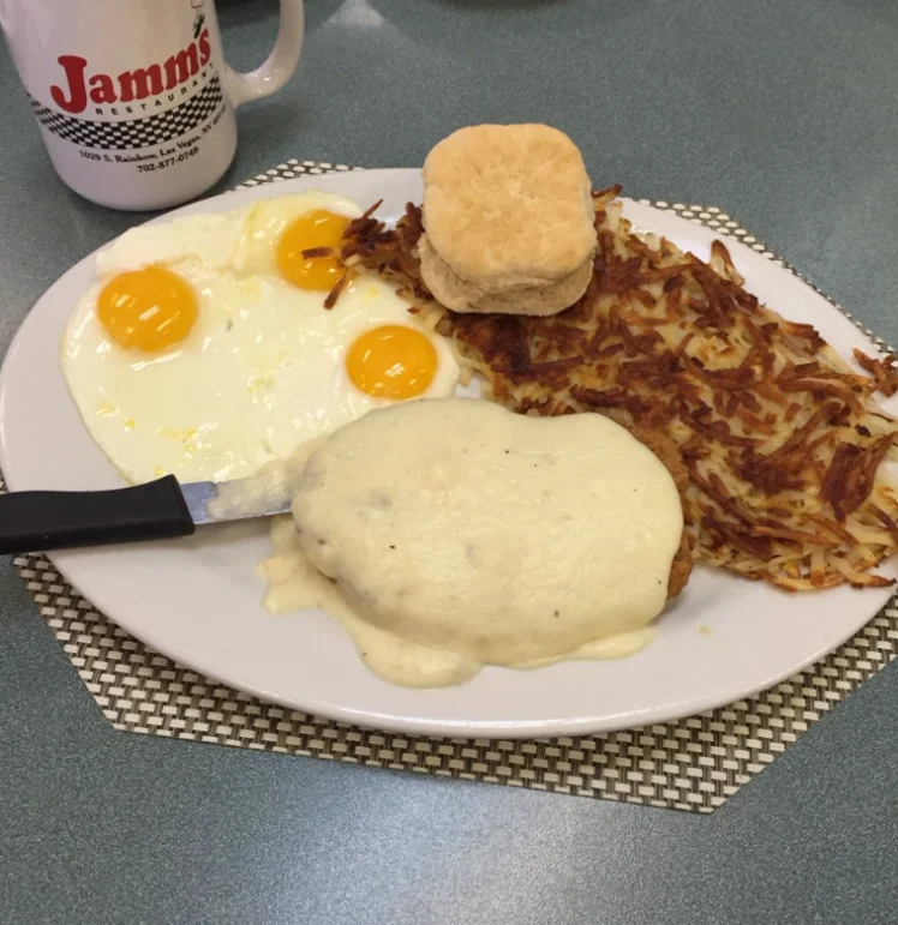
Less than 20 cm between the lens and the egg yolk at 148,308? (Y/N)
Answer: N.
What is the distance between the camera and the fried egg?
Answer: 49.4 cm.
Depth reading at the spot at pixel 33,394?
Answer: 46.6 cm.
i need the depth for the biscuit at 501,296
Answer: 48.6 cm.
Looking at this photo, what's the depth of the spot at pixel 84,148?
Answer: 51.7 cm.
